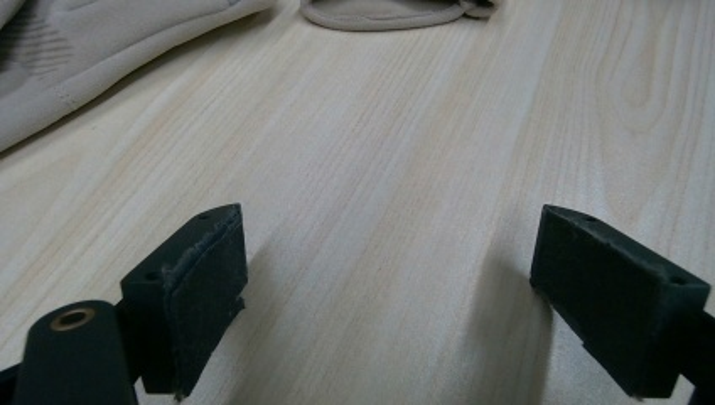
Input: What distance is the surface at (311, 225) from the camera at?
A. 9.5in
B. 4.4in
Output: B.
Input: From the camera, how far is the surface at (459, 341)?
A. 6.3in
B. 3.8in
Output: B.
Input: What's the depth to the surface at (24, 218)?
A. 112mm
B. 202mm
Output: A.
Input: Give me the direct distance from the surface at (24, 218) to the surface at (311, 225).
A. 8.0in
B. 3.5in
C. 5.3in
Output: B.
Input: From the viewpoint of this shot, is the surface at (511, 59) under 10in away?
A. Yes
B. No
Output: A.
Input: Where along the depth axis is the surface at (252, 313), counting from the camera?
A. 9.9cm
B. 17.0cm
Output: A.
